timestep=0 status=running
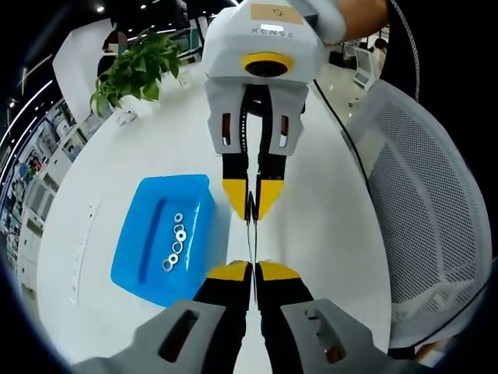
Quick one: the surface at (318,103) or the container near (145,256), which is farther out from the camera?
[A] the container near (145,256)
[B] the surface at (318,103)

[B] the surface at (318,103)

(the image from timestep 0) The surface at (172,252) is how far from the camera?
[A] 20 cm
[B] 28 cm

[A] 20 cm

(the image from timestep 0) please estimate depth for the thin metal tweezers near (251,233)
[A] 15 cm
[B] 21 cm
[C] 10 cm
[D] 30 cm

[B] 21 cm

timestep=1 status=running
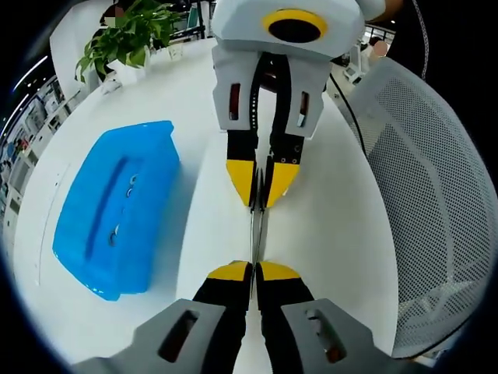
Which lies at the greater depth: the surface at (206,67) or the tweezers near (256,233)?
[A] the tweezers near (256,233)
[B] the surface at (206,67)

[B] the surface at (206,67)

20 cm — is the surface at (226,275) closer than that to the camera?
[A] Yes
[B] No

[A] Yes

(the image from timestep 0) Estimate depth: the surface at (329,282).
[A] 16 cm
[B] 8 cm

[A] 16 cm

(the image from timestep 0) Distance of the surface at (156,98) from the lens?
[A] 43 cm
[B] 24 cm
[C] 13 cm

[A] 43 cm

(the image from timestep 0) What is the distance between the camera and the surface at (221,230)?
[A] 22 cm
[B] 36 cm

[A] 22 cm

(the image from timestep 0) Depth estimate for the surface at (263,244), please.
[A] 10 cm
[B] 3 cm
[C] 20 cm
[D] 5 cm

[C] 20 cm

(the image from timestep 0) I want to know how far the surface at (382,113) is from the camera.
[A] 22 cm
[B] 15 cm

[A] 22 cm

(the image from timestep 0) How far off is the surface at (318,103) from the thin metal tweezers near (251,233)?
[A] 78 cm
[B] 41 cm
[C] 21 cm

[B] 41 cm

